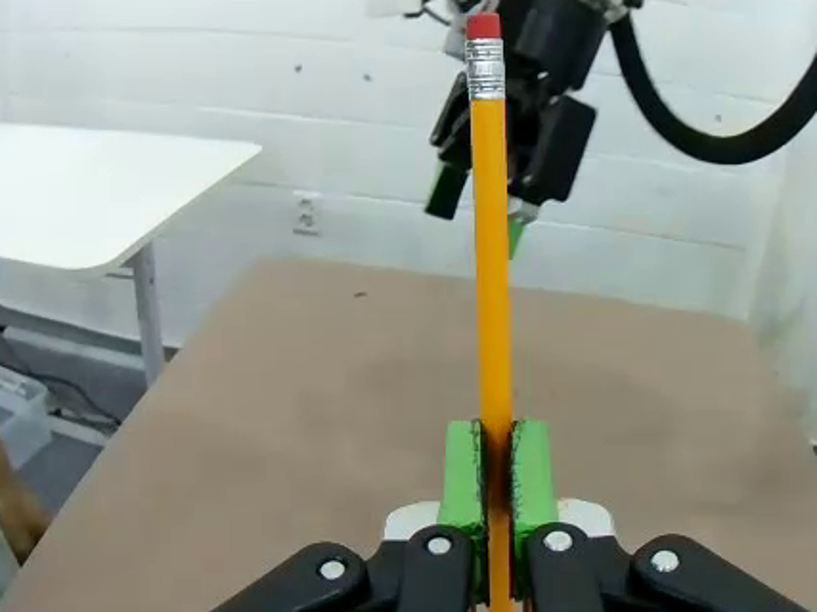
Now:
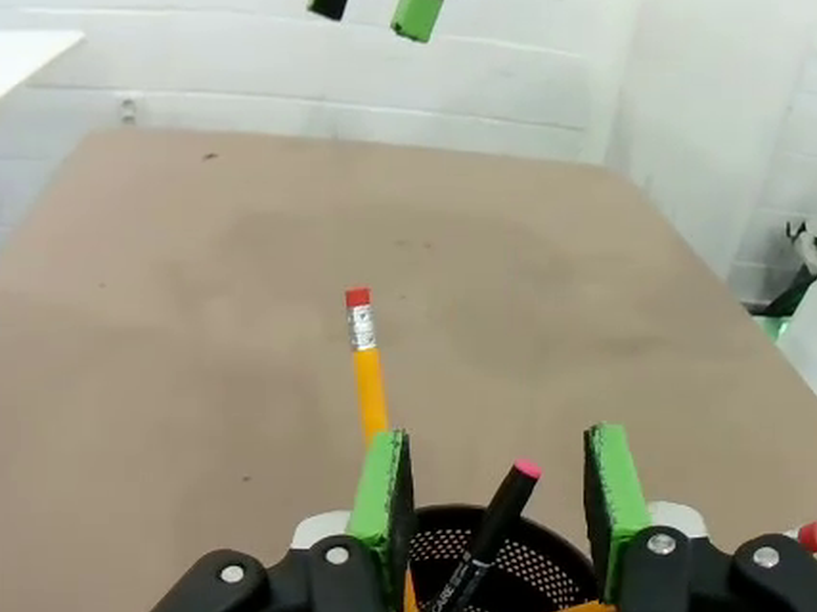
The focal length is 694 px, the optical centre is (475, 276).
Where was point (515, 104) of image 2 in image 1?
[673, 223]
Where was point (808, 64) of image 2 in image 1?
out of view
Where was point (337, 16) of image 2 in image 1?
[449, 216]
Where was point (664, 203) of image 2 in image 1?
[816, 324]
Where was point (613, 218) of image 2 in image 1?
[720, 374]
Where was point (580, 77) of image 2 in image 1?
[737, 198]
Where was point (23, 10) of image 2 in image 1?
[206, 107]
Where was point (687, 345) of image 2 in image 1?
[755, 509]
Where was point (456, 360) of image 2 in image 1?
hidden
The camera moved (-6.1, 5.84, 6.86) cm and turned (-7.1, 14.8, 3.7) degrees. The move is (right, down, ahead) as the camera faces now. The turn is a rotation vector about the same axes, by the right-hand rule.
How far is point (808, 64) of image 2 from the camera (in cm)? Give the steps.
Match in image 1: out of view, so can't triangulate
Estimated depth: about 173.8 cm
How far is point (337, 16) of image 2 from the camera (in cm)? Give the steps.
Match in image 1: (449, 216)
Lens distortion: too large to triangulate
Estimated depth: about 39.2 cm
